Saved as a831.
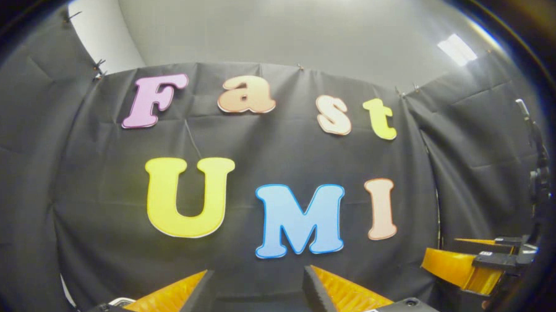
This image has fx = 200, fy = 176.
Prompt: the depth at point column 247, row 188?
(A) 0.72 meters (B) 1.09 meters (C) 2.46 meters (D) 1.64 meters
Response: (A) 0.72 meters

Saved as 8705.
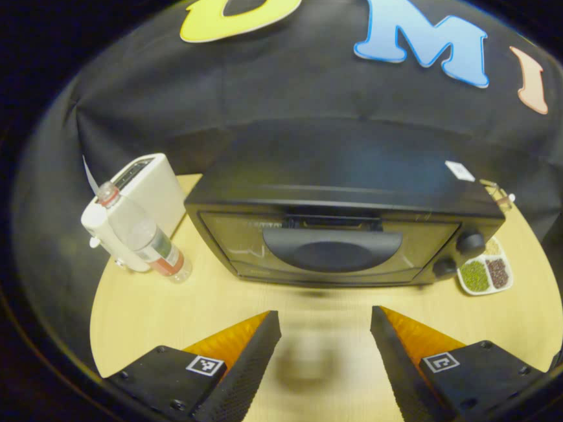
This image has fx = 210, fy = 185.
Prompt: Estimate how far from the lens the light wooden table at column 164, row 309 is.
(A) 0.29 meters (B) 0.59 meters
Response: (A) 0.29 meters

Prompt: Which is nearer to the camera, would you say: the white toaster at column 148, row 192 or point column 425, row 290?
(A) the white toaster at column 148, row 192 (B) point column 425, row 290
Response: (B) point column 425, row 290

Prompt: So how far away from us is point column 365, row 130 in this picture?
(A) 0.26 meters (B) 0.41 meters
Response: (A) 0.26 meters

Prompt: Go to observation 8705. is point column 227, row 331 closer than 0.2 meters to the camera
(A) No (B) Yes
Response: (B) Yes

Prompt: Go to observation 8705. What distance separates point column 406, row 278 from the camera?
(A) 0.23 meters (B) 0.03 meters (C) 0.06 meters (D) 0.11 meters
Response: (A) 0.23 meters

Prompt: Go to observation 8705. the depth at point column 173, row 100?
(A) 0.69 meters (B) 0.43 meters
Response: (B) 0.43 meters

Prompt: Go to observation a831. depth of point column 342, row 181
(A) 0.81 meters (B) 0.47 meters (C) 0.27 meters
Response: (A) 0.81 meters

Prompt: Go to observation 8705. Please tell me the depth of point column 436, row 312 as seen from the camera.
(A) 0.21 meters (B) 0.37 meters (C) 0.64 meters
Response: (A) 0.21 meters

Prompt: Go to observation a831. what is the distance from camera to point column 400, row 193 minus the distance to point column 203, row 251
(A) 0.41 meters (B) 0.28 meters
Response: (B) 0.28 meters

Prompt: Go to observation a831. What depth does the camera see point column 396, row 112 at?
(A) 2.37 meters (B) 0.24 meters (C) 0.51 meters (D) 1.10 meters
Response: (D) 1.10 meters

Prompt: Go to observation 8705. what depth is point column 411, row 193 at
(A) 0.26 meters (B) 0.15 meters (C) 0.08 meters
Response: (B) 0.15 meters

